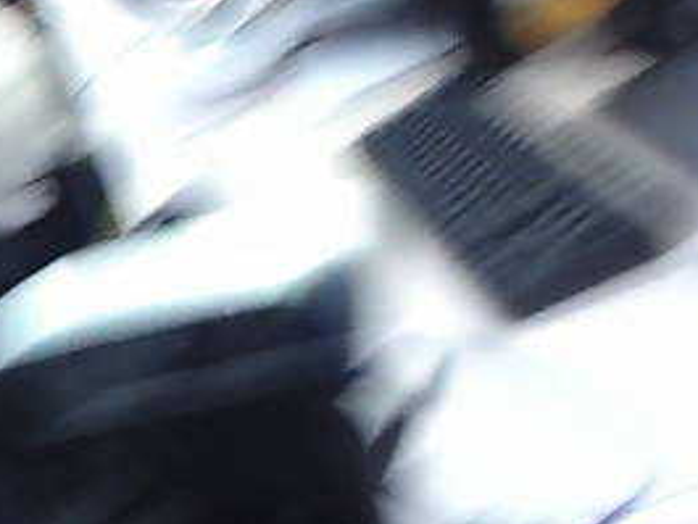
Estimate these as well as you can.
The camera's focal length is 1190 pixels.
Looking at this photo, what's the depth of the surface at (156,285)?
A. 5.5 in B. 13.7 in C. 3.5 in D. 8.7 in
D
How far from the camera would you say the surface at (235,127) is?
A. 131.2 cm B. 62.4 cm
A
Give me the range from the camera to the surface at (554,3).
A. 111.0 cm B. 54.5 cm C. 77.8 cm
A
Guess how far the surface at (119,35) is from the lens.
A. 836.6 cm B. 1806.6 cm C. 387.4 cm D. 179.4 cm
D
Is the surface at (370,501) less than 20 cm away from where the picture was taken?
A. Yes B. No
B
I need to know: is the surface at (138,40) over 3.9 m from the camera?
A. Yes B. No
B
